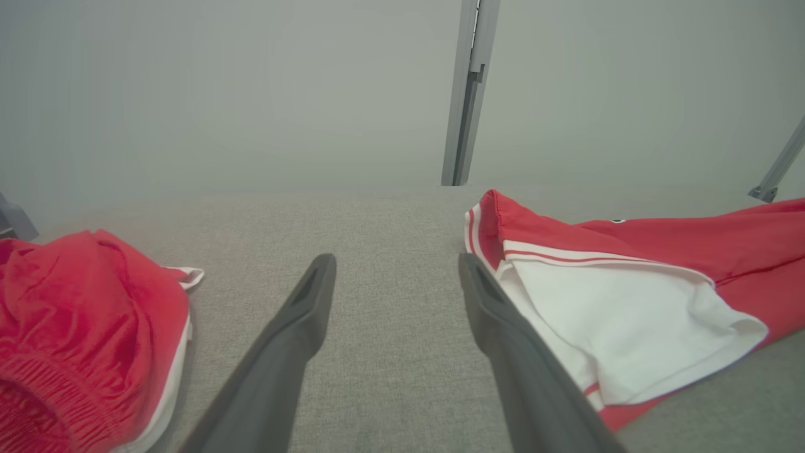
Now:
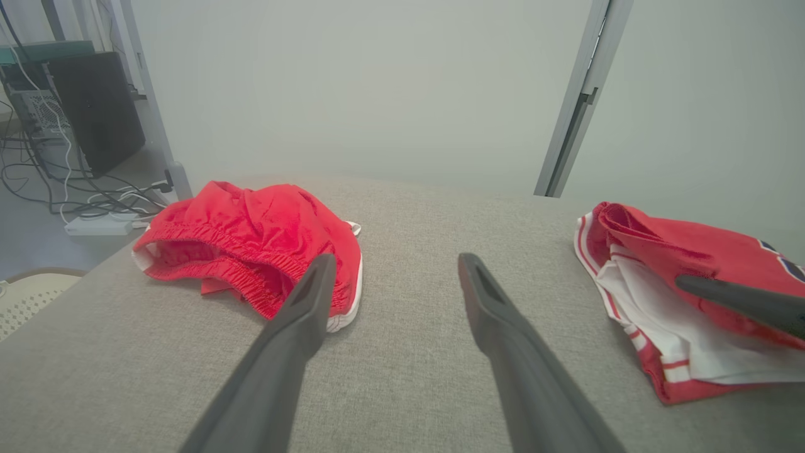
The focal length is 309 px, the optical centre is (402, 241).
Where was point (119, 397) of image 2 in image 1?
out of view
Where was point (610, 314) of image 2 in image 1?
hidden
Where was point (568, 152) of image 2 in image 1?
[467, 134]
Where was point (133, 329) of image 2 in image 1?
out of view
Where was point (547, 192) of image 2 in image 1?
[455, 177]
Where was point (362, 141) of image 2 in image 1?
[242, 147]
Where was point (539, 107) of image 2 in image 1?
[430, 90]
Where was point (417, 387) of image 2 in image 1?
out of view
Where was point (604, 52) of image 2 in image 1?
[486, 26]
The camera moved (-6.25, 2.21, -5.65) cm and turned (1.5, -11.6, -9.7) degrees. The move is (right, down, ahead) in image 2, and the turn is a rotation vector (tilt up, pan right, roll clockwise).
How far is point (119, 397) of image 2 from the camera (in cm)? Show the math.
In image 1: out of view, so can't triangulate
Depth ≈ 17.4 cm
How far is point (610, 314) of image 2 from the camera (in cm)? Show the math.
In image 1: hidden, so can't triangulate
Depth ≈ 23.9 cm
